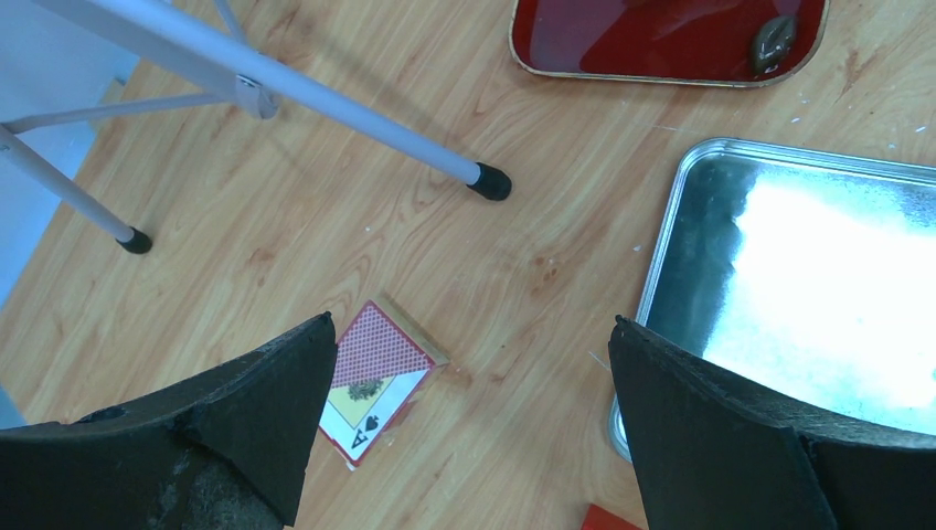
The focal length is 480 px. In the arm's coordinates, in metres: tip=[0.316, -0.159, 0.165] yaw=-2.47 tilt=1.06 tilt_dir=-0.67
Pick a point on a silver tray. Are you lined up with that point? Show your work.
Silver tray: at (705, 222)
Going straight down, the gripper lands at: (566, 328)
Offset right in the image ~ 0.079 m
Offset up in the image ~ 0.060 m
Image right, in the arm's axes = (cos(yaw), sin(yaw)) = (cos(-2.47), sin(-2.47)) = (-0.783, -0.622)
Image up, in the arm's axes = (-sin(yaw), cos(yaw)) = (0.622, -0.783)
Move = offset right * image right + offset up * image up = 0.079 * (-0.783, -0.622) + 0.060 * (0.622, -0.783) = (-0.025, -0.096) m
Target = tip + move = (0.316, -0.159) + (-0.025, -0.096) = (0.291, -0.255) m
Length of the move = sqrt((-0.025)**2 + (-0.096)**2) = 0.099 m
Lined up (within 0.02 m)? 0.099 >= 0.02, so no
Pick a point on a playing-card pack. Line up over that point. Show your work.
Playing-card pack: at (375, 375)
Going straight down, the gripper lands at: (566, 328)
Offset right in the image ~ -0.120 m
Offset up in the image ~ -0.031 m
Image right, in the arm's axes = (cos(yaw), sin(yaw)) = (cos(-2.47), sin(-2.47)) = (-0.783, -0.622)
Image up, in the arm's axes = (-sin(yaw), cos(yaw)) = (0.622, -0.783)
Move = offset right * image right + offset up * image up = -0.120 * (-0.783, -0.622) + (-0.031) * (0.622, -0.783) = (0.075, 0.099) m
Target = tip + move = (0.316, -0.159) + (0.075, 0.099) = (0.391, -0.060) m
Length of the move = sqrt(0.075**2 + 0.099**2) = 0.124 m
Already lined up (within 0.02 m)? 0.124 >= 0.02, so no
